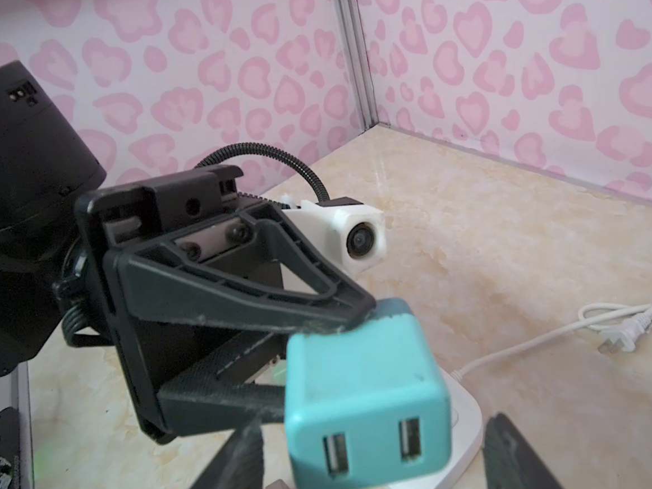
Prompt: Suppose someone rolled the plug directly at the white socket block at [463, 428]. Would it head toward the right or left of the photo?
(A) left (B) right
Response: B

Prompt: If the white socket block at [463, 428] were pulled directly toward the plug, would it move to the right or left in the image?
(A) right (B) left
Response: B

